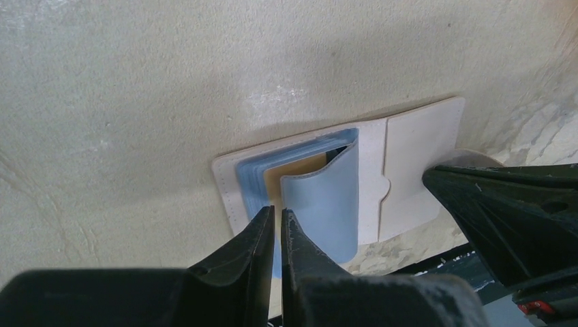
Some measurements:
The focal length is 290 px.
nearer the camera? the spot at (264,237) or the spot at (172,150) spot at (264,237)
I'm trying to figure out if the spot at (163,70) or the spot at (517,18) is closer to the camera. Which? spot at (163,70)
Give me the range from the camera to the spot at (90,39). Give it in metres. Number only. 0.11
Is the spot at (345,259) more in the foreground than the spot at (164,99)? Return a boolean. False
I'm wondering how far the spot at (517,18) is from the spot at (172,150). Give it in metres. Number only. 0.21
How far from the spot at (90,39) is the spot at (164,99)? Give it in metres. Number only. 0.03
